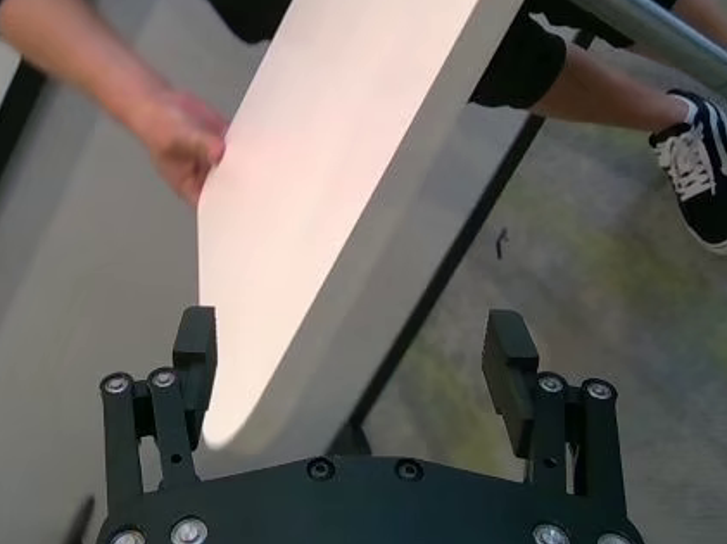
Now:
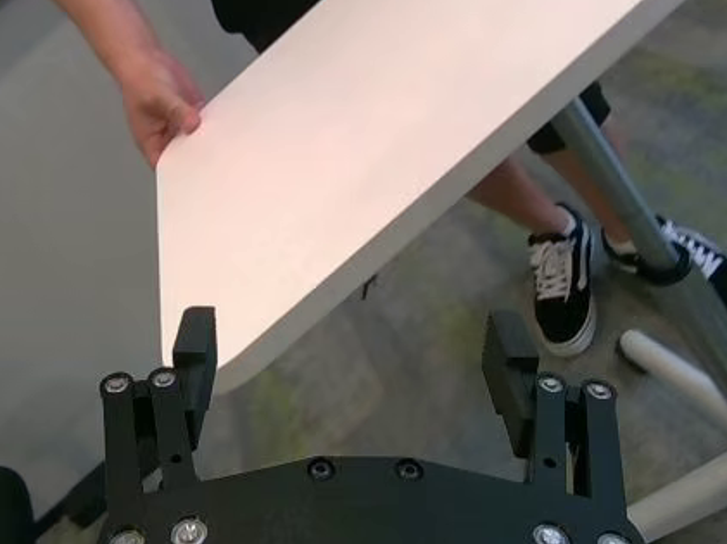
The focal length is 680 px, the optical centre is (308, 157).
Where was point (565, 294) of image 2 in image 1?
[710, 186]
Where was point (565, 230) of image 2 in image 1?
[687, 117]
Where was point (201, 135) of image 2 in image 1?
[226, 162]
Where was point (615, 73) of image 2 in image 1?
out of view
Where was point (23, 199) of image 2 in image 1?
[140, 267]
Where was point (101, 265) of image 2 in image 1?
hidden
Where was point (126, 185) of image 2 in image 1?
hidden
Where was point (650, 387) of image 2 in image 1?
out of view
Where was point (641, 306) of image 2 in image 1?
out of view
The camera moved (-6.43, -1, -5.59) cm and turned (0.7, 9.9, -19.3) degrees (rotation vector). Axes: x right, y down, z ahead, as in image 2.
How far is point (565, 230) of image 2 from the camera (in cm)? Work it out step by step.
Match in image 1: (687, 117)
Lens distortion: small
Without the rotation = (687, 117) rotated by (-0.7, -9.9, 19.3) degrees = (539, 227)
Disparity in x = 539 - 565 = -26 px
Pixels from centre = 539 - 308 = 231 px
Depth = (focal length * move right - pixels from centre * move ahead) / disparity = (680 * (-6.43) - 231 * (-5.59)) / (-26) = (-4372.4 - (-1291.29)) / (-26) = -3081.11 / (-26) = 118.5 cm
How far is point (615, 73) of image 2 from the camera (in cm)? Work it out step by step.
Match in image 1: out of view, so can't triangulate
Depth: about 153.6 cm
